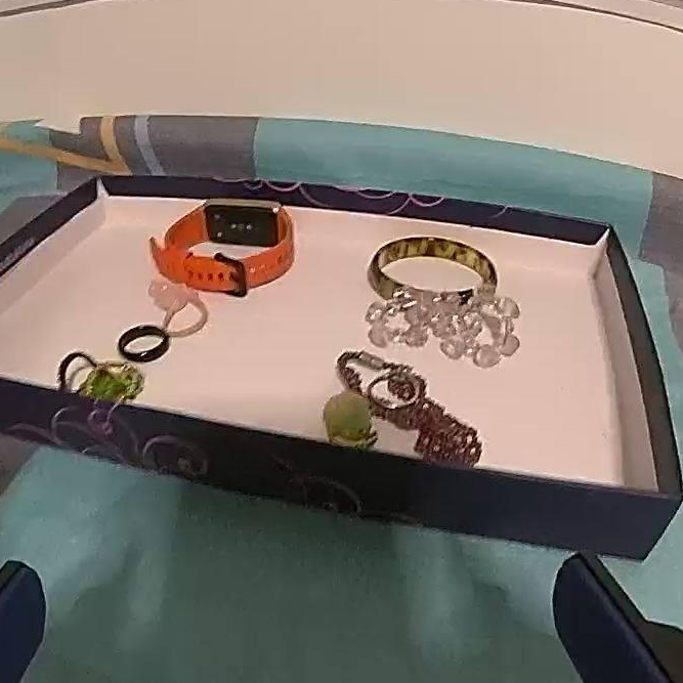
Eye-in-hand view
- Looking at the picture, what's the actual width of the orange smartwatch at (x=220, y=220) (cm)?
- 7.0 cm
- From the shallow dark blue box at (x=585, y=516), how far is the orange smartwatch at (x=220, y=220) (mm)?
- 239 mm
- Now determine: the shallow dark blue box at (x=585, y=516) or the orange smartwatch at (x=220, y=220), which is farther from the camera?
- the orange smartwatch
